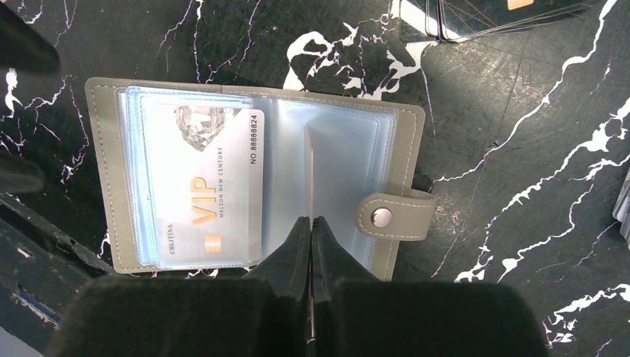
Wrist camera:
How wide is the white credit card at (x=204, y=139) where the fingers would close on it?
5.4 centimetres
